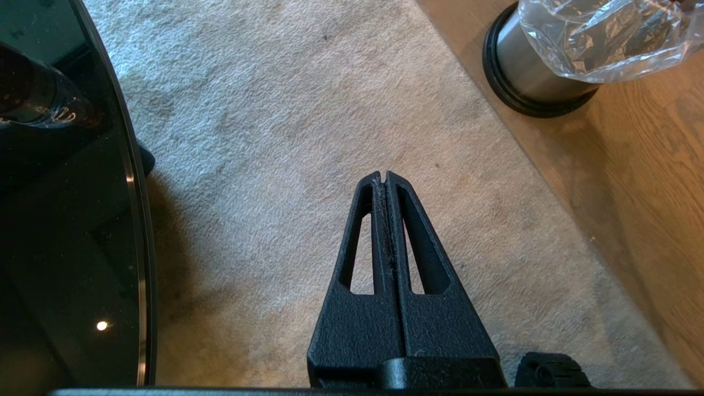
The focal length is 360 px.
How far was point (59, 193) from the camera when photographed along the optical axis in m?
0.205

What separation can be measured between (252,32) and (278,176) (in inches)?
11.00

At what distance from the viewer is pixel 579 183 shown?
679 mm

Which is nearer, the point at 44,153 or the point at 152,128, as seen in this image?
the point at 44,153

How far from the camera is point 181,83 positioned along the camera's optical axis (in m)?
0.672

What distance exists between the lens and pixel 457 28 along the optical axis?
69.1 centimetres

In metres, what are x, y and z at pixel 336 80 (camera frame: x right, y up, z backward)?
(-0.032, 0.237, -0.678)

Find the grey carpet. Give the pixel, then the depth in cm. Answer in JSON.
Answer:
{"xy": [286, 110], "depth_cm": 67.2}

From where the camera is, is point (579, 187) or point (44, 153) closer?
point (44, 153)

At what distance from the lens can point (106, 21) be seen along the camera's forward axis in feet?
2.224

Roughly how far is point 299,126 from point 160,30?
323 millimetres

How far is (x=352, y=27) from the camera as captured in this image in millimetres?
685

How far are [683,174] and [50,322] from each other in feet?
3.093

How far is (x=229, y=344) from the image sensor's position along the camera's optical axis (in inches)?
25.55

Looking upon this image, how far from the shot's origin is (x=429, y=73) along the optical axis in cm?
68.3

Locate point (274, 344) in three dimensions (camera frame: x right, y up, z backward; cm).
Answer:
(-14.1, -24.6, -65.1)

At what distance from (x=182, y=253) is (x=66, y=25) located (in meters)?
0.504
